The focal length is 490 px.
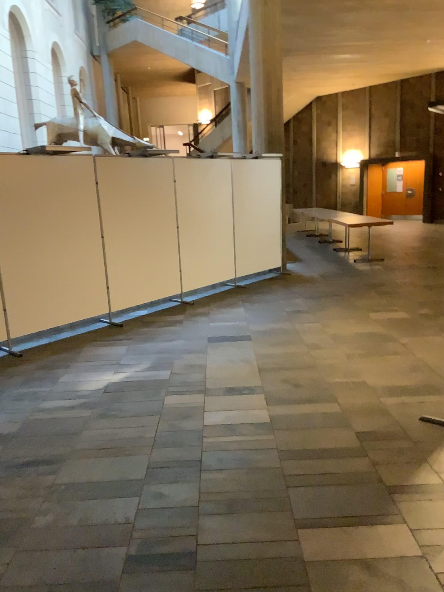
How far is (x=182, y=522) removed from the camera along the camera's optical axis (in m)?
2.31

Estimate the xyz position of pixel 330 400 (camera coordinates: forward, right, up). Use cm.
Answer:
(353, 79, -79)

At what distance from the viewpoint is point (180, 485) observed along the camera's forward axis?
2598mm

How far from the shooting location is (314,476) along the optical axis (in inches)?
103

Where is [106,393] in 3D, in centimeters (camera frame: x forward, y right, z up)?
(382, -89, -80)

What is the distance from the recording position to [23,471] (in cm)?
281

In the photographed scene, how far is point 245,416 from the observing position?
132 inches

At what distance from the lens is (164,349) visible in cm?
485

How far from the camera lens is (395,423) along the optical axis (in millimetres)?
3146

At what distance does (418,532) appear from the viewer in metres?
2.18

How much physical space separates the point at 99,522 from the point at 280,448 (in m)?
1.10

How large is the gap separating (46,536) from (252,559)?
0.95 meters

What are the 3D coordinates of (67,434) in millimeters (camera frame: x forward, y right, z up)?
(3201, -1001, -945)

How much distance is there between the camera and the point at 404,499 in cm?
240

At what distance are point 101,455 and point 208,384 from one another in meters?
1.21
